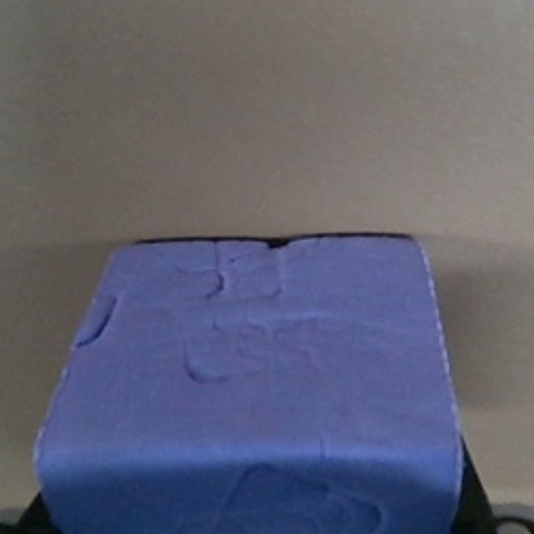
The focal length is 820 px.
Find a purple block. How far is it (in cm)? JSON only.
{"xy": [248, 452], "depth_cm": 11.3}
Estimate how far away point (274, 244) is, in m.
0.160
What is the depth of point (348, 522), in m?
0.116
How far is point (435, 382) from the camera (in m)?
0.124
